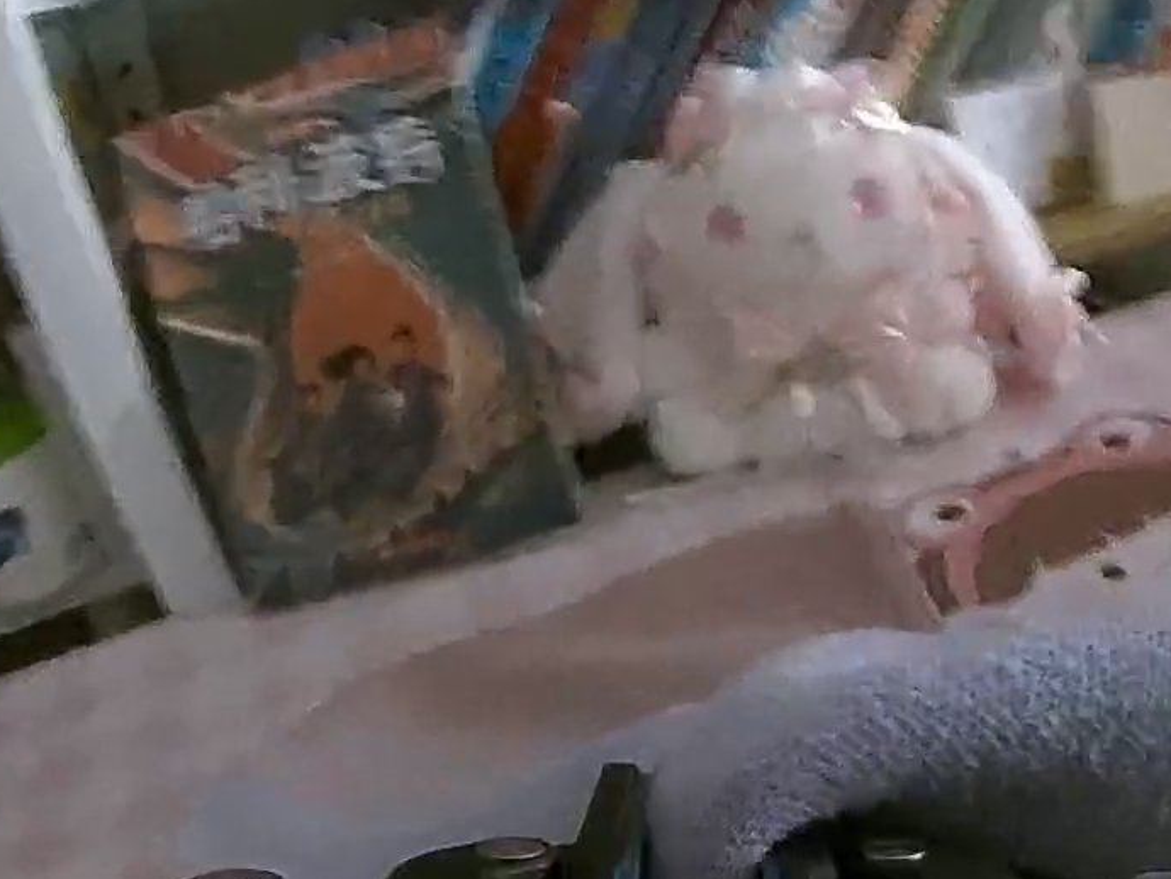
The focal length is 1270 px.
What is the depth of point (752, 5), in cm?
63.8
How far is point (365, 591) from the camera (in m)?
0.569
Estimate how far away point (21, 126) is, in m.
0.488
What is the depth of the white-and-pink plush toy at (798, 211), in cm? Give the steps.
Physical span ≈ 17.0 cm
Endpoints: (778, 70), (833, 453)
Span in the image = √((833 − 778)² + (453 − 70)²) = 387 px
Depth = focal length × physical span ÷ span in the image = 1270 × 17.0 ÷ 387 = 55.8 cm
